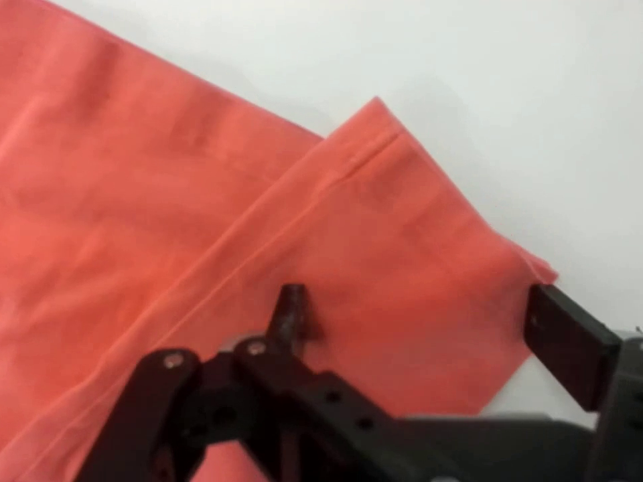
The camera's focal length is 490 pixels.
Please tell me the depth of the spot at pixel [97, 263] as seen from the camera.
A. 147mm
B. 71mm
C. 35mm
A
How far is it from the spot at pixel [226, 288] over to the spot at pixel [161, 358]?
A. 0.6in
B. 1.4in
B
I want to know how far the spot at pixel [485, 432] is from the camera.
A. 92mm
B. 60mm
A
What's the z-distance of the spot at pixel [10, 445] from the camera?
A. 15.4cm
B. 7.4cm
A
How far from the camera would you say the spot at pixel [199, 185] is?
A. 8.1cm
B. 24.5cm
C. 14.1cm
C
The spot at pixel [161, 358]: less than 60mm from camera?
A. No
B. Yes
A
